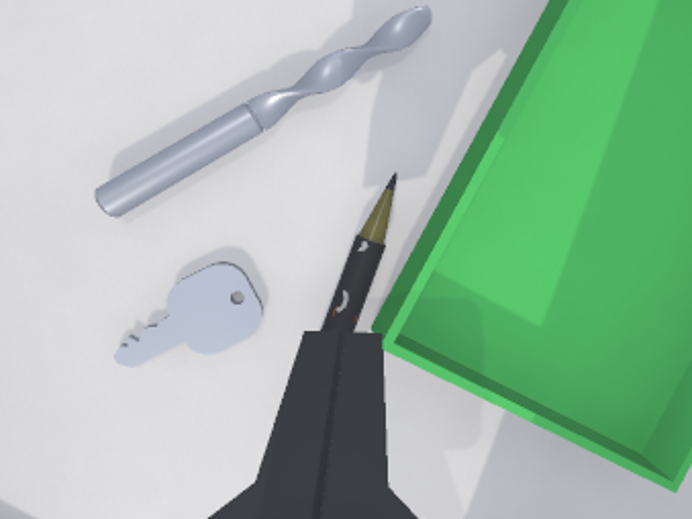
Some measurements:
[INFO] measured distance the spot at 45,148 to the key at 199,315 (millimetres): 62
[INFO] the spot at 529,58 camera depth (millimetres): 134
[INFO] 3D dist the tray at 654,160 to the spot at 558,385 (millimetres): 80
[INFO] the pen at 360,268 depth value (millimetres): 145
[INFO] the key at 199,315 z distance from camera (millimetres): 150
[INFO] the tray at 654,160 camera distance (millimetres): 152
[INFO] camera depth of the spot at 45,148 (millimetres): 142
